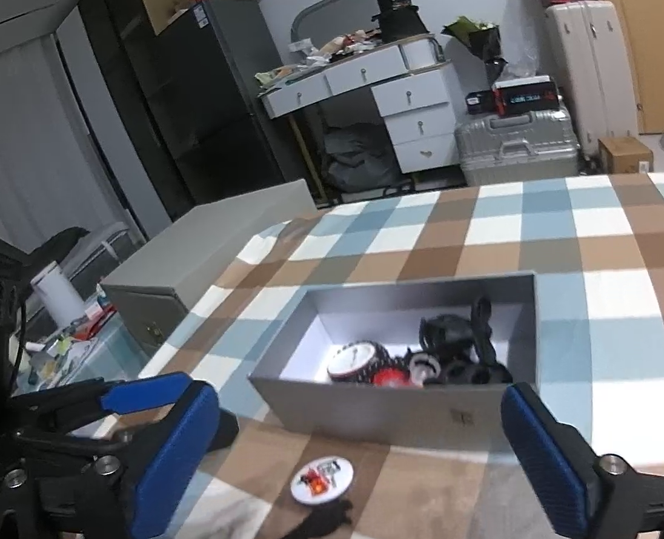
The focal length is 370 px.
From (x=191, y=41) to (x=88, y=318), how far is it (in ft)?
5.429

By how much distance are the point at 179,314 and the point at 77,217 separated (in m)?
3.081

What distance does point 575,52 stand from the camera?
1044mm

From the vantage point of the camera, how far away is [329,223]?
60.3 cm

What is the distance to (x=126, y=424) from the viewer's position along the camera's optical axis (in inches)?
13.49

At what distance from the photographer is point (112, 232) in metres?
1.684

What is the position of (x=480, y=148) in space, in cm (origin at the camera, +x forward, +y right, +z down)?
(131.0, 56.4, -47.2)

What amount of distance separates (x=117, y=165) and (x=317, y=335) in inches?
126.46

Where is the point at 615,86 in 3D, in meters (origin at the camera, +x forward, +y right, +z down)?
(1.036, 1.109, -0.753)

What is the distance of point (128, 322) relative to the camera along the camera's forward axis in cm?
77.9

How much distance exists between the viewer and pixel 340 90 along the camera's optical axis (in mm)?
1642

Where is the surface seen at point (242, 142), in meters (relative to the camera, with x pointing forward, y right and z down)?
(2.066, -0.536, -0.743)

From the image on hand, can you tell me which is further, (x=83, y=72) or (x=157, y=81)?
(x=83, y=72)

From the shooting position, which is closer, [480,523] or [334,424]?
[480,523]

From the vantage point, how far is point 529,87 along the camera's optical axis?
1093 millimetres

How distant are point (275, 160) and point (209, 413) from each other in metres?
2.078

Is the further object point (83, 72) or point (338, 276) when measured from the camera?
point (83, 72)

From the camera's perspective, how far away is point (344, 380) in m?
0.272

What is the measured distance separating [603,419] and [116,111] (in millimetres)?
3244

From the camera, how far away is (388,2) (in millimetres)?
1342

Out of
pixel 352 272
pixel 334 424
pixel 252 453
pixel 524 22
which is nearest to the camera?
pixel 334 424

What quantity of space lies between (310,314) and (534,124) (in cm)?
126.0

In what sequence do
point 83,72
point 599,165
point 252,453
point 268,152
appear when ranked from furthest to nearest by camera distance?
1. point 83,72
2. point 268,152
3. point 599,165
4. point 252,453
